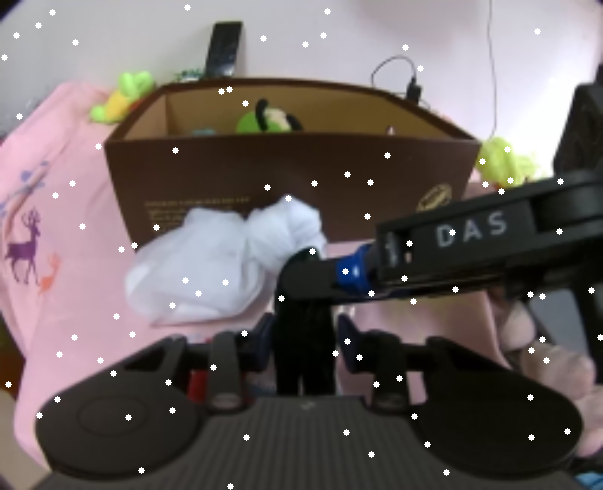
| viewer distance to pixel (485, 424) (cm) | 4 |
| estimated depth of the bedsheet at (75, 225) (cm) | 23 |
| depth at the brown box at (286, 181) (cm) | 19 |
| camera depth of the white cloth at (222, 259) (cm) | 16 |
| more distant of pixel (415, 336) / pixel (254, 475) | pixel (415, 336) |
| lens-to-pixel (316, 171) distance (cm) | 19 |
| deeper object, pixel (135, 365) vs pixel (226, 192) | pixel (226, 192) |
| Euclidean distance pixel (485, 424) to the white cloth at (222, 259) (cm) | 15 |
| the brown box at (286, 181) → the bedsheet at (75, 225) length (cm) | 25 |
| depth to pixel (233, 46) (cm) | 52 |
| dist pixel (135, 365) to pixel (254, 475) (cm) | 6 |
